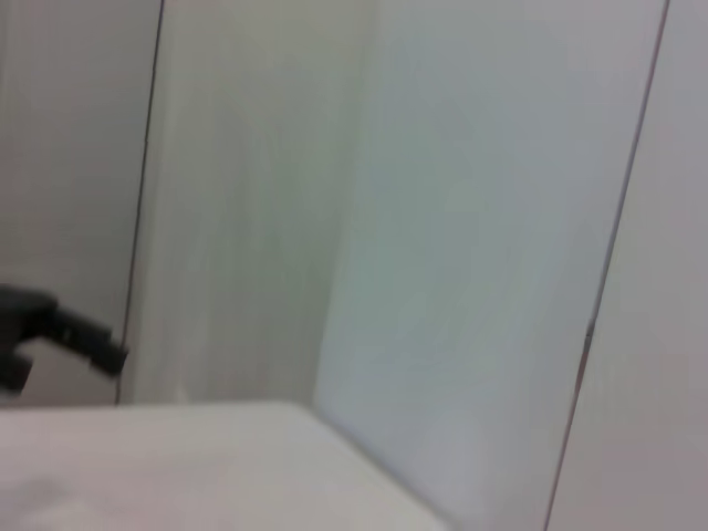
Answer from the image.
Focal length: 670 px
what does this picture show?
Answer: it's a blurry view of a plain pale surface with light grey and whitish panels behind it, and a dark gripper-like part poking in from the left.
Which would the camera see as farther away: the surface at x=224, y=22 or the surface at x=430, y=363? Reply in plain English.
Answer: That would be the surface at x=224, y=22.
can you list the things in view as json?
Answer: ["white tabletop", "pale wall panels", "black gripper-like part"]
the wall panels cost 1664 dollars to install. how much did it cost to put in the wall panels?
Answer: it cost 1664 dollars.
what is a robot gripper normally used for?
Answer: it's used for grabbing and holding objects.
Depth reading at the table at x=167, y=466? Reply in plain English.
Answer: That's 615 mm.
